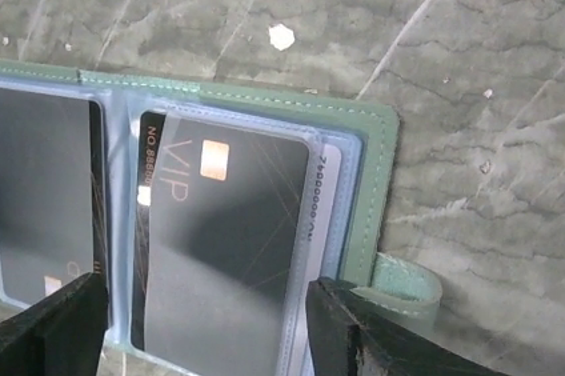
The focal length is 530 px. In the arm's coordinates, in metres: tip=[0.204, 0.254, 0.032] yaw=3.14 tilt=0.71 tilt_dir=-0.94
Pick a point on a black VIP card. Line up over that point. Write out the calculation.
Black VIP card: at (220, 187)
Spot straight below the gripper: (235, 265)
Error right in the image ≈ -0.005 m
Error up in the image ≈ 0.025 m
Image right, in the arm's axes = (cos(yaw), sin(yaw)) = (cos(3.14), sin(3.14)) = (-1.000, 0.002)
Image up, in the arm's axes = (-sin(yaw), cos(yaw)) = (-0.002, -1.000)
Move = error right * image right + error up * image up = -0.005 * (-1.000, 0.002) + 0.025 * (-0.002, -1.000) = (0.005, -0.025) m
Target = tip + move = (0.204, 0.254) + (0.005, -0.025) = (0.209, 0.229) m
Distance to move = sqrt(0.005^2 + (-0.025)^2) = 0.025 m
Lined up before the move (within 0.02 m)? 0.025 >= 0.02, so no
